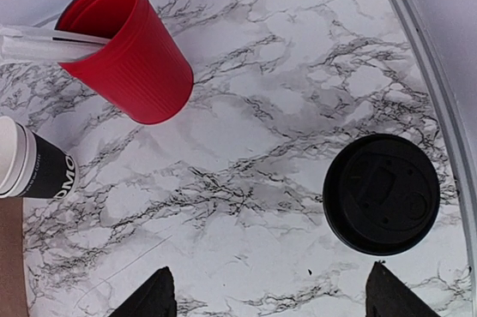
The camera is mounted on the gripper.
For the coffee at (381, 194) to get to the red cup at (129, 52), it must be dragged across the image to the left.
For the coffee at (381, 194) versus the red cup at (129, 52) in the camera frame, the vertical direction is down.
